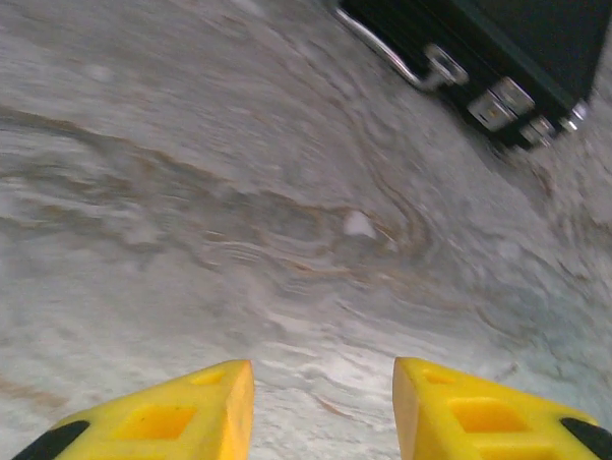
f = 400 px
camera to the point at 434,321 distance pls It's roughly 26.5 centimetres from the lens.
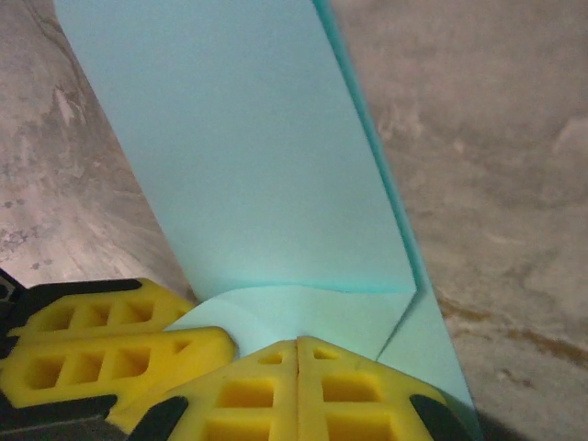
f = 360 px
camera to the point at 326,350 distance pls It's roughly 8.2 centimetres from the lens.
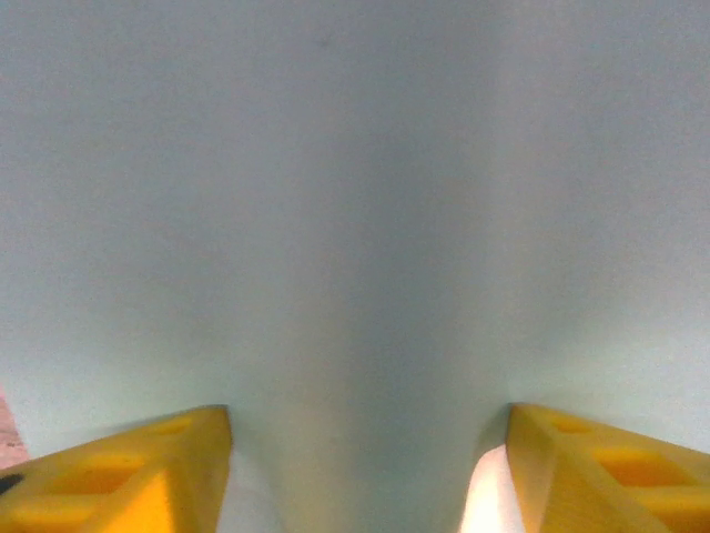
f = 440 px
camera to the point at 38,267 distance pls It's roughly 8.0 centimetres from the lens.
